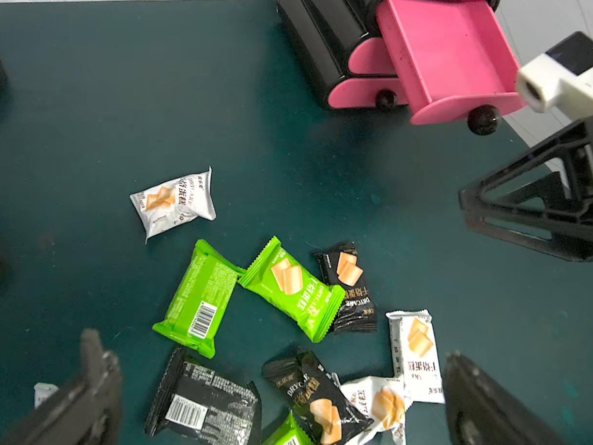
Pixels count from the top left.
After giving the photo a quarter turn to the left, is the gripper above or below the green packet @ (190, 323)?
Above
If you swept your gaze across the photo from one side edge to the other, which edge, right or left, should you start from to reach the green packet @ (190, 323) as late as possible?
Right
Ranking the objects by how close they appear to the image's bottom edge, closest first, does the green packet @ (190, 323) rank above the white packet @ (187, 192)?
Yes
Were the white packet @ (187, 192) moved across to the gripper's other side, would it appear right of the gripper in the image?
Yes
